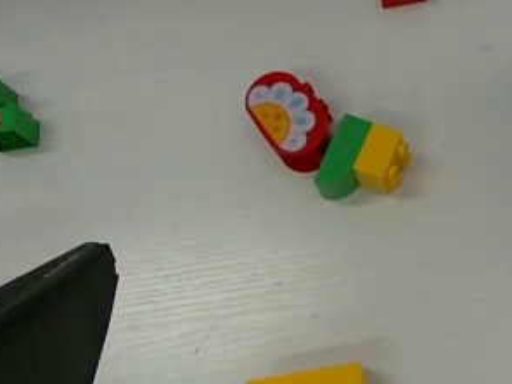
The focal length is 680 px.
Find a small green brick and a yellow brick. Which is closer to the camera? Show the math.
Small green brick: at (338, 182), depth ~ 40.7 cm
Yellow brick: at (341, 383), depth ~ 35.8 cm
Depths: 35.8 < 40.7
Closer: yellow brick
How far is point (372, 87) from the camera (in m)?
0.453
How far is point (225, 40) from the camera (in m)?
0.489
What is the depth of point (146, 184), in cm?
45.9
